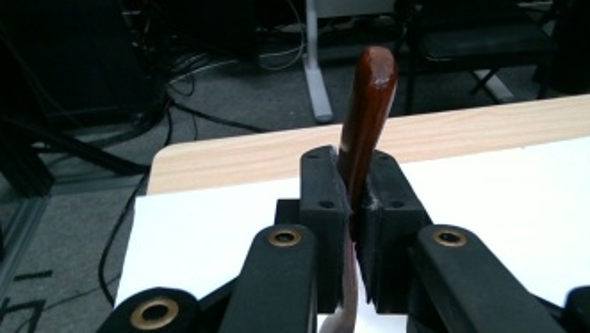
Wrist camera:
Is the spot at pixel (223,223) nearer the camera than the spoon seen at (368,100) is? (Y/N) N.
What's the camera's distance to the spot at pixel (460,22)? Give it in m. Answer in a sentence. The z-distance from the camera to the spot at pixel (460,22) is 1.086 meters.
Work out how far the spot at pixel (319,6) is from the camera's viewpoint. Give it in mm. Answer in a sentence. The spot at pixel (319,6) appears at a camera distance of 1521 millimeters.
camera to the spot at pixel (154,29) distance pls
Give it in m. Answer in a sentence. In this image, the depth of the spot at pixel (154,29) is roughly 1.717 meters.
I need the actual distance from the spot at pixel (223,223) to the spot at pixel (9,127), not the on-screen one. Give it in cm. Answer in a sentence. The vector from the spot at pixel (223,223) to the spot at pixel (9,127) has a length of 108.8 centimeters.
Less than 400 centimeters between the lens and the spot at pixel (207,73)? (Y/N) Y.
